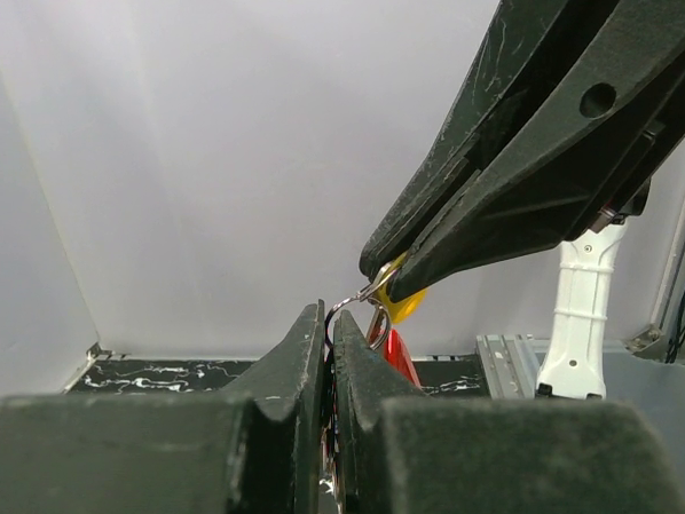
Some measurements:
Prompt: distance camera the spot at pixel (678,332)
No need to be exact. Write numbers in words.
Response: seventy-one centimetres

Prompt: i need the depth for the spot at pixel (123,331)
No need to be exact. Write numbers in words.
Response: eighty-eight centimetres

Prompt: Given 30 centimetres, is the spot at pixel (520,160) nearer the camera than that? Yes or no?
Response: yes

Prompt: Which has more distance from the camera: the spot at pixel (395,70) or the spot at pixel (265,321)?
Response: the spot at pixel (265,321)

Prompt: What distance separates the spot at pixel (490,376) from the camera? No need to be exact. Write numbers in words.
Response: seventy-two centimetres

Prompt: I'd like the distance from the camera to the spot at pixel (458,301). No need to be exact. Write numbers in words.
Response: seventy-seven centimetres

